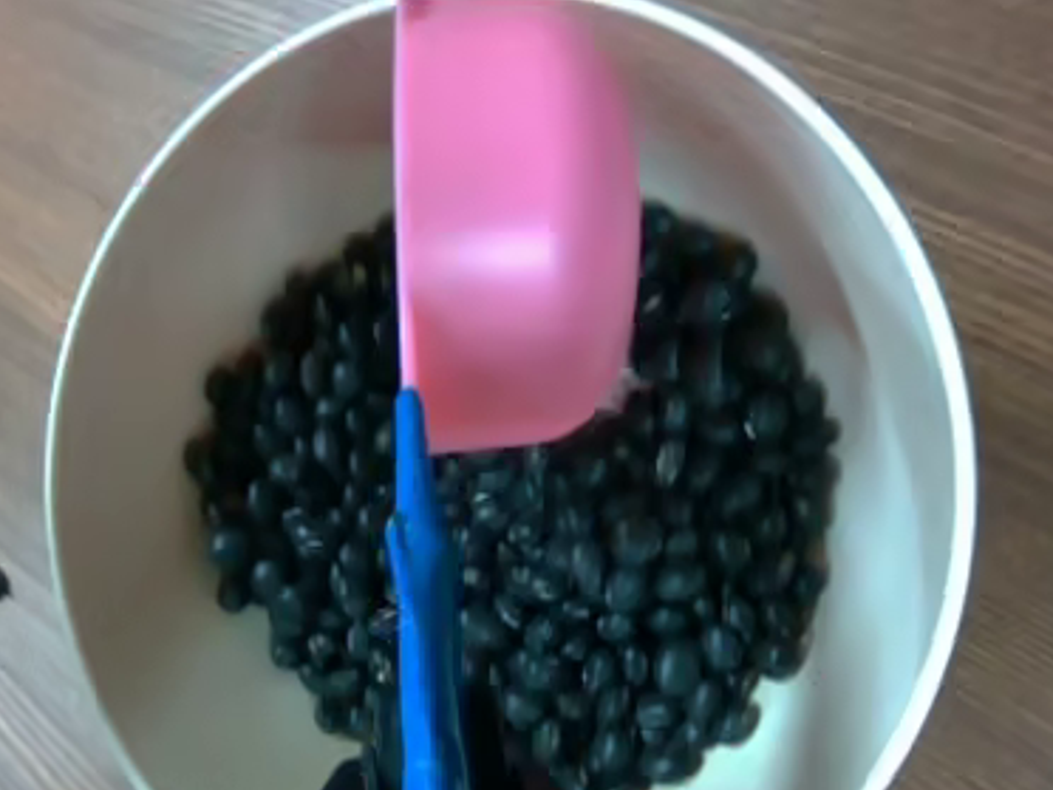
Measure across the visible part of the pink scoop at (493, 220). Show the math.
True size ~ 3.7 cm
Edge pixels: (397, 220), (638, 220)
Size in the image = 638 - 397 = 241 px
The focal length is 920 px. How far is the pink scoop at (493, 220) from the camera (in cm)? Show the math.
Distance from the camera = focal length * true size / size in the image = 920 * 3.7 / 241 = 14.1 cm
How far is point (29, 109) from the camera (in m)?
0.338
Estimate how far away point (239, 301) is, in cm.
21.1
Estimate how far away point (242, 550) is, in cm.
21.0
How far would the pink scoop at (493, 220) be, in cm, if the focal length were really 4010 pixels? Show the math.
Distance from the camera = focal length * true size / size in the image = 4010 * 3.7 / 241 = 61.6 cm
